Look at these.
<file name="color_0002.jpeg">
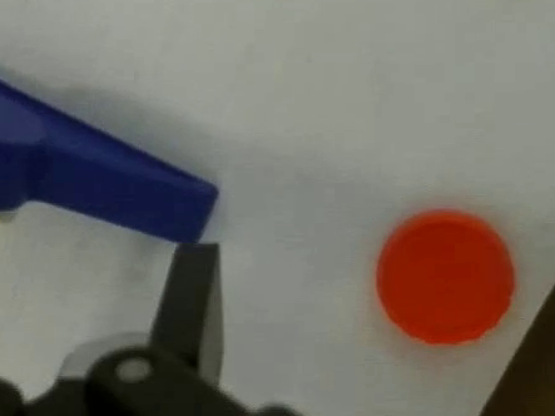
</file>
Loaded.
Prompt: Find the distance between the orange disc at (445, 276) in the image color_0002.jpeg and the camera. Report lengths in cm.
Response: approximately 21.4 cm

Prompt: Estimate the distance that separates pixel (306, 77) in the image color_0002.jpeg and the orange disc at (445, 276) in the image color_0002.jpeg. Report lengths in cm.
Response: approximately 5.6 cm

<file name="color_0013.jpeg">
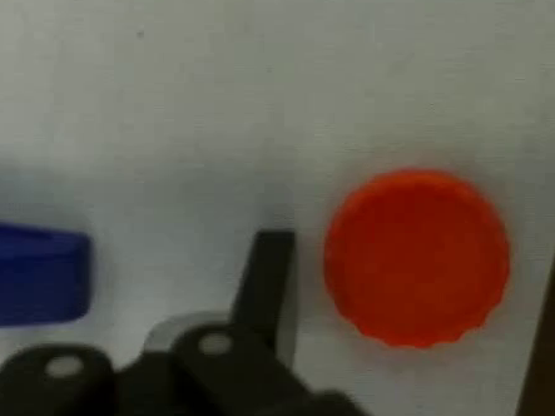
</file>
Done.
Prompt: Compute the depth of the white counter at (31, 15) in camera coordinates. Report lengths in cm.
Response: approximately 15.0 cm

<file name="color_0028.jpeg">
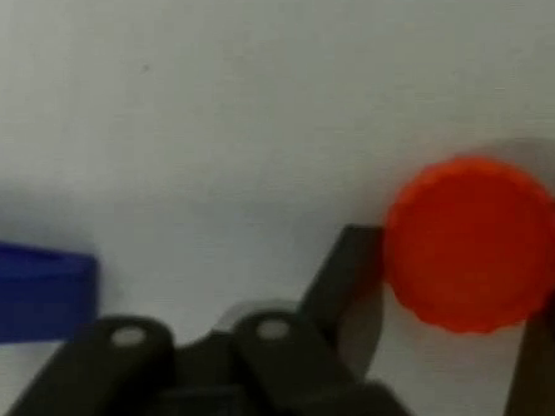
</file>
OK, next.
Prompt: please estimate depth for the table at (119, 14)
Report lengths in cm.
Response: approximately 15.6 cm

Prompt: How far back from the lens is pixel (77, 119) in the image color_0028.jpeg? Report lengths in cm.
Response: approximately 16.4 cm

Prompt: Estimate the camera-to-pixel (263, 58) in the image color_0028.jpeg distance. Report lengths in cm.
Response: approximately 15.7 cm

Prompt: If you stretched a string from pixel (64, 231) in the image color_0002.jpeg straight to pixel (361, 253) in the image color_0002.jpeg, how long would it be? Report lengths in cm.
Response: approximately 7.3 cm

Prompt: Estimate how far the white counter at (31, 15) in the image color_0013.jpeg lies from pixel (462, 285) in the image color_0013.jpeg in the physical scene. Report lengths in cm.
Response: approximately 8.5 cm

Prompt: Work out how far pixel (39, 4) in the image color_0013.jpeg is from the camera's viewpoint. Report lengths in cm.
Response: approximately 14.9 cm

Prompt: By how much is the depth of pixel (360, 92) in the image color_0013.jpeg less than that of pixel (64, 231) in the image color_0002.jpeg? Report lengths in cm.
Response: 7.8 cm

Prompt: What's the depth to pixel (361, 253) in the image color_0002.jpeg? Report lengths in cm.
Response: approximately 22.0 cm

